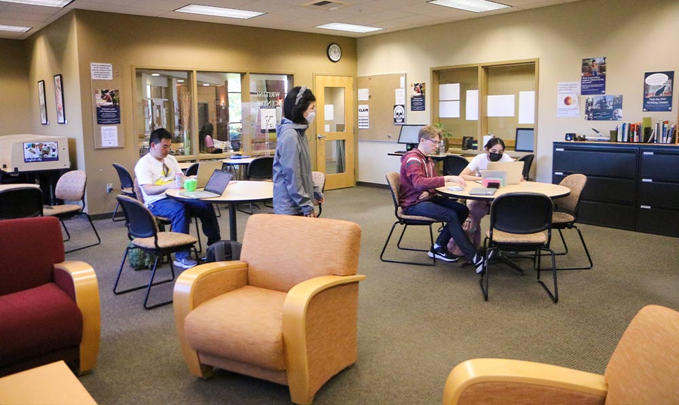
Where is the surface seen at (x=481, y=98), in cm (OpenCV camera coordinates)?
(222, -163, 873)

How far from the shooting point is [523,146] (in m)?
8.18

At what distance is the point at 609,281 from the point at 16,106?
10.5 metres

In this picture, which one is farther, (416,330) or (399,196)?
(399,196)

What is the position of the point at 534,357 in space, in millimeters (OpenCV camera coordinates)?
(1160, 925, 3330)

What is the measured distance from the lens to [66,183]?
6273 millimetres

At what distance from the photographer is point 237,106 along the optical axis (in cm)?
921

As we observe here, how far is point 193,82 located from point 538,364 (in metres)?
7.66

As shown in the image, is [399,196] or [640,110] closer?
[399,196]

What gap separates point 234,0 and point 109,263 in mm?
3636

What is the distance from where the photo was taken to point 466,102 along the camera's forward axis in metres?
9.12

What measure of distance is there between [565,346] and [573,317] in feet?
1.84

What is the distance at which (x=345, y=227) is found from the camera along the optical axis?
300 centimetres

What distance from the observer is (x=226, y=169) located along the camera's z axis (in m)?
8.50

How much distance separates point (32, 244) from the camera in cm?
327

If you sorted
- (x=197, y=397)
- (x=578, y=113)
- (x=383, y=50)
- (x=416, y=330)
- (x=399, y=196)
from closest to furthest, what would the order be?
1. (x=197, y=397)
2. (x=416, y=330)
3. (x=399, y=196)
4. (x=578, y=113)
5. (x=383, y=50)

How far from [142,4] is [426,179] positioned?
4620 mm

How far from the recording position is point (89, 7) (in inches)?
287

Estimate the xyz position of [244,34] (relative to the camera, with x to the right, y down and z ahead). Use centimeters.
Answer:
(-155, -273, 906)

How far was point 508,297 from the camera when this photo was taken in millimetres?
4395

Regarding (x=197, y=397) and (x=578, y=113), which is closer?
(x=197, y=397)

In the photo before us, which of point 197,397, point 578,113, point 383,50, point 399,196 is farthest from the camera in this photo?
point 383,50

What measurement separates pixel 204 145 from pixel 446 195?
16.6ft
